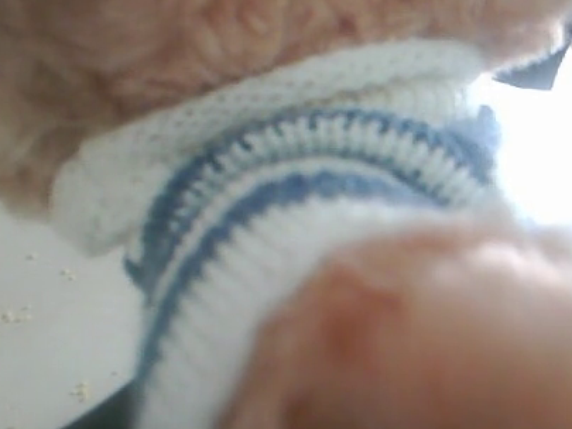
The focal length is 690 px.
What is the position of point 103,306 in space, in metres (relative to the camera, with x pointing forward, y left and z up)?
(0.275, 0.069, -0.035)

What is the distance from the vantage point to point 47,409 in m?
0.24

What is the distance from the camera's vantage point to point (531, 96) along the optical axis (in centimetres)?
87.2

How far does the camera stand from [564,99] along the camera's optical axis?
3.259 feet

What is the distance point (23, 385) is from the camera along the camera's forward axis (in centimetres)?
24.0

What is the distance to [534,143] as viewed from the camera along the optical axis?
0.78 m

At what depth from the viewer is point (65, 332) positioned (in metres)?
0.26

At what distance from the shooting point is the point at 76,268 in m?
0.28

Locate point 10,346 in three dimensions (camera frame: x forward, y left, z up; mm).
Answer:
(243, 91, -44)

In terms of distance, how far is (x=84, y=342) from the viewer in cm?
26.2

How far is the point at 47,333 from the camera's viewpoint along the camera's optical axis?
254mm
